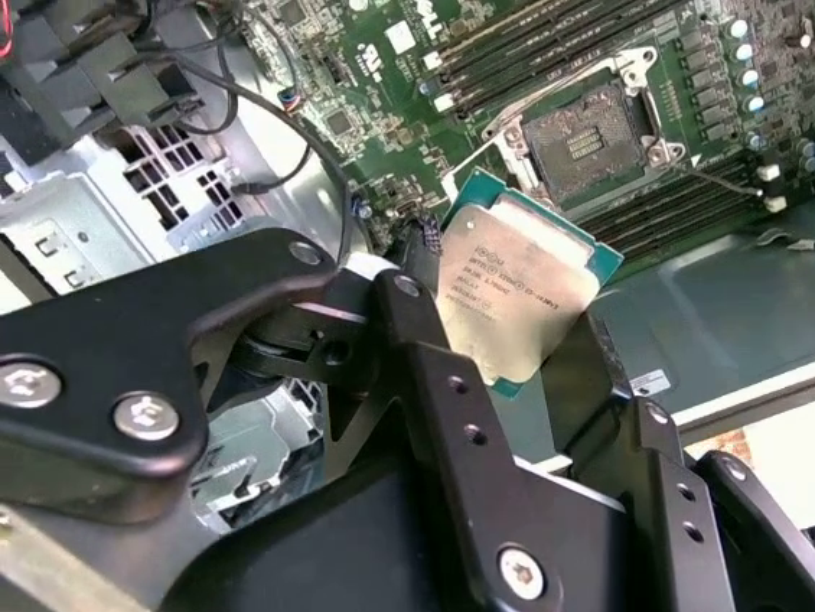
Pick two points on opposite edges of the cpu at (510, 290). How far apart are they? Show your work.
Actual span ≈ 4.2 cm
Endpoints: (441, 244), (567, 328)
Span in pixels = √((567 − 441)² + (328 − 244)²) = 151 px
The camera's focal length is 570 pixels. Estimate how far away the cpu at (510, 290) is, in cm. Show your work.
Depth = focal length × actual span ÷ span in pixels = 570 × 4.2 ÷ 151 = 15.9 cm
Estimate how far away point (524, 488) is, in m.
0.077
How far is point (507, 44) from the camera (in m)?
0.301
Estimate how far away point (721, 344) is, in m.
0.278
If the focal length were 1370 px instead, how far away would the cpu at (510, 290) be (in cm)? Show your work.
Depth = focal length × actual span ÷ span in pixels = 1370 × 4.2 ÷ 151 = 38.1 cm
